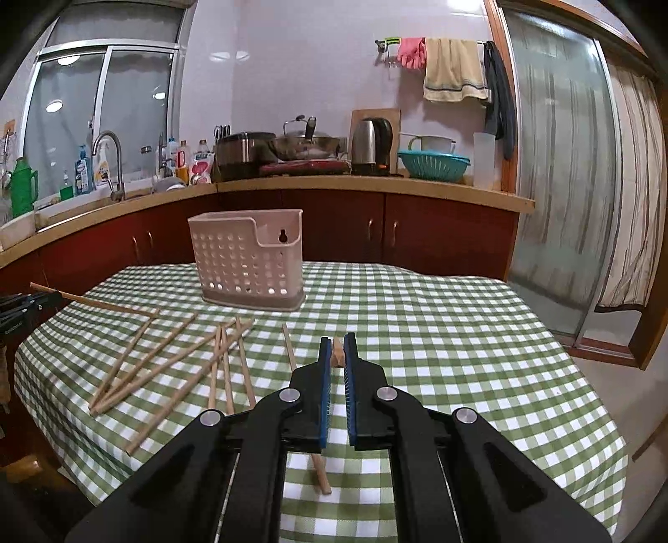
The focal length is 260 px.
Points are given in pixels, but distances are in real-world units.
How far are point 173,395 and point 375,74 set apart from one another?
1.453 metres

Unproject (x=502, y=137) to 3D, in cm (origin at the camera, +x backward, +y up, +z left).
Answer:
(-77.4, 60.5, -69.7)

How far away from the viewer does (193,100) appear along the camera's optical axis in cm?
115.0

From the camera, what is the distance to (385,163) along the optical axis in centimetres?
84.4

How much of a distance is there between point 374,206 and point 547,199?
1.118m

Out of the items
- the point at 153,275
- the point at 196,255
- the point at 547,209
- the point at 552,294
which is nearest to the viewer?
the point at 196,255

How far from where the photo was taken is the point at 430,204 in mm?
623

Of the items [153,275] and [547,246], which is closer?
[153,275]

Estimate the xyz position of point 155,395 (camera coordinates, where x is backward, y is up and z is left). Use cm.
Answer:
(-21.2, -12.6, 20.1)

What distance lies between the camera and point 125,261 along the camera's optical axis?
65.8 centimetres

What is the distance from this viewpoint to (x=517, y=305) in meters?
0.389

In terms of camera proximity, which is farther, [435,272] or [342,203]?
[342,203]

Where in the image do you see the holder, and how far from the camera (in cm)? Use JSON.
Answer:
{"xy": [248, 259], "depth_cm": 35.9}

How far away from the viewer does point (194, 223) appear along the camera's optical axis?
0.355m

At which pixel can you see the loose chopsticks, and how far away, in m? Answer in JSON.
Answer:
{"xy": [167, 364], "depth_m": 0.256}

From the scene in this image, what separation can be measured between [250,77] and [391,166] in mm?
1251

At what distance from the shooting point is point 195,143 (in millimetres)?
1134

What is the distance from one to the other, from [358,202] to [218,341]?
561 mm

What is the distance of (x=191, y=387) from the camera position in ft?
0.760
